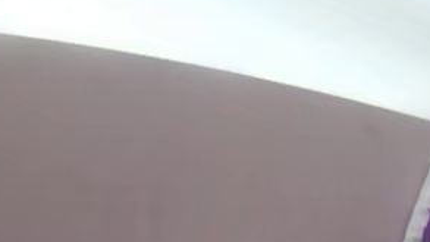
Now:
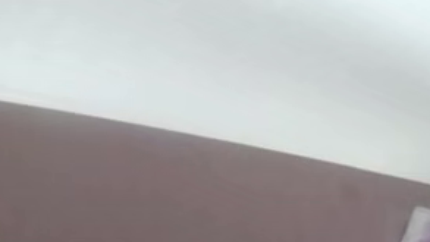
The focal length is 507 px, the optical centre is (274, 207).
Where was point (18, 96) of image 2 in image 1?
[18, 33]
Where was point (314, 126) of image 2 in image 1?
[331, 64]
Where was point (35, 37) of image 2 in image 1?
out of view
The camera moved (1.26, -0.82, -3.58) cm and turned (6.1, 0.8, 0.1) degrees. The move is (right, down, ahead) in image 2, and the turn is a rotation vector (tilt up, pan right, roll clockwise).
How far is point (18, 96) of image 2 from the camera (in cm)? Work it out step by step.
Match in image 1: (18, 33)
Lens distortion: too large to triangulate
Estimated depth ≈ 58.8 cm
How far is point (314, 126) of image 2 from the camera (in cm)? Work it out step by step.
Match in image 1: (331, 64)
Lens distortion: too large to triangulate
Estimated depth ≈ 84.0 cm
